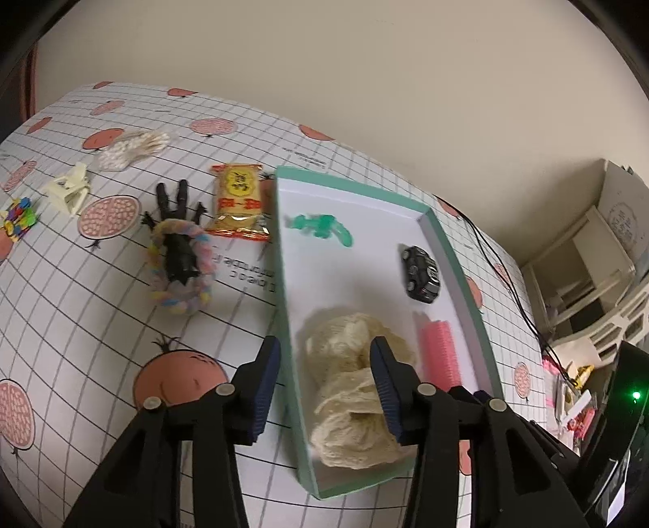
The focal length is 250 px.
> I'd like to know the width of the green toy @ (320, 226). Reply in plain English.
The green toy @ (320, 226): about 2.6 cm.
> What is the distance between the green-rimmed white tray @ (365, 271) and the yellow snack packet @ (239, 198), measured point to point? Reply in plain English.
Around 14.0 cm, point to point.
> How do the black toy car @ (422, 268) and the yellow snack packet @ (239, 198) compare, which is closer to the camera? Reply in plain English.
The yellow snack packet is closest.
> Out of the pink comb-like clip @ (440, 353) and the green-rimmed white tray @ (365, 271), which one is the farther away? Reply in plain English.
The green-rimmed white tray is deeper.
> Tell me the distance from the camera to the green toy @ (320, 226). Reply in plain English.
Depth: 24.0 cm.
